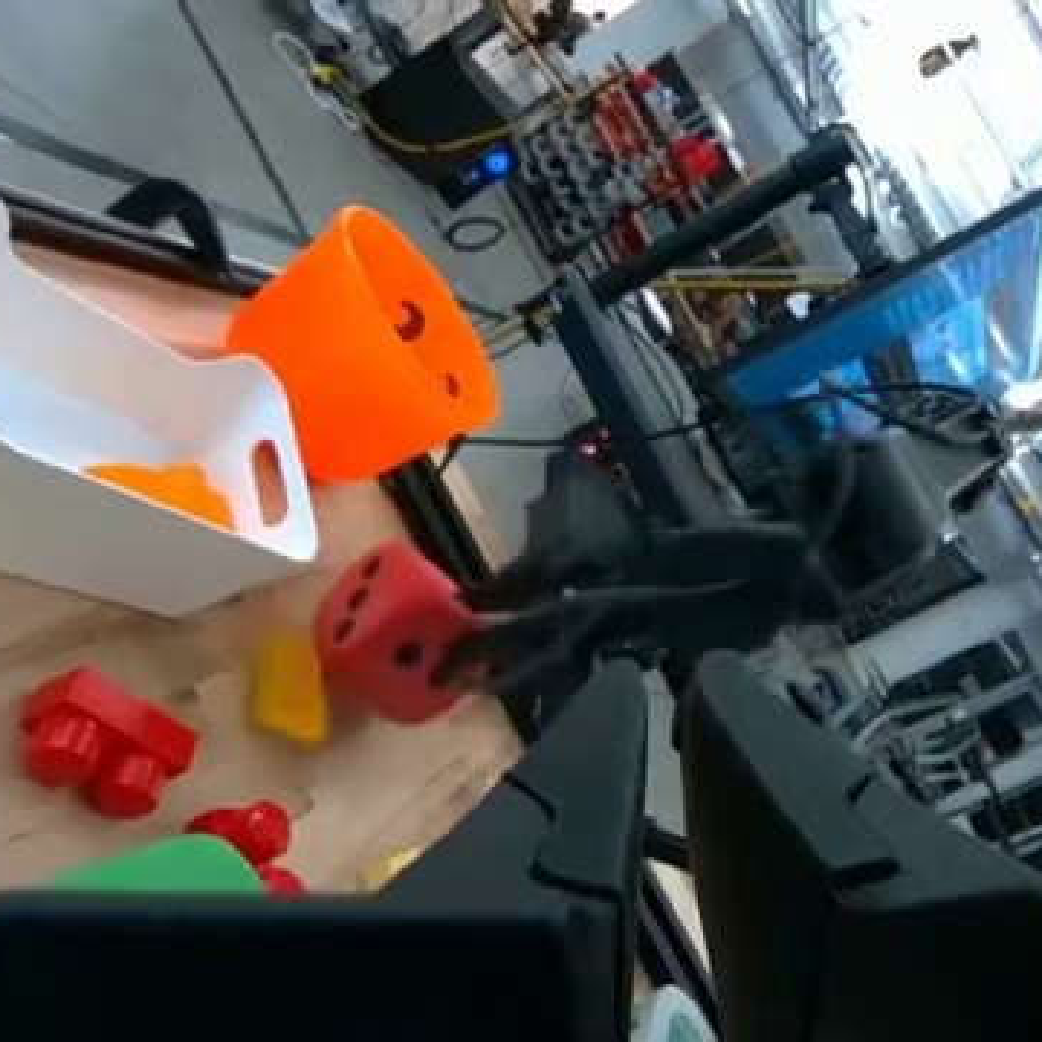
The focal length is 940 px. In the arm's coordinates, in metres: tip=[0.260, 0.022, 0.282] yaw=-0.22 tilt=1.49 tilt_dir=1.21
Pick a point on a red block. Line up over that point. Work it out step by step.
Red block: at (105, 742)
Going straight down, the gripper lands: left of the picture
Error right in the picture ≈ 0.053 m
Error up in the picture ≈ 0.204 m
Picture right, in the arm's axes = (cos(yaw), sin(yaw)) = (cos(-0.22), sin(-0.22)) = (0.976, -0.218)
Picture up, in the arm's axes = (-sin(yaw), cos(yaw)) = (0.218, 0.976)
Move = error right * picture right + error up * picture up = 0.053 * (0.976, -0.218) + 0.204 * (0.218, 0.976) = (0.096, 0.188) m
Target = tip + move = (0.260, 0.022) + (0.096, 0.188) = (0.356, 0.210) m
Distance to move = sqrt(0.096^2 + 0.188^2) = 0.211 m
Lined up to begin with (within 0.02 m)? 0.211 >= 0.02, so no
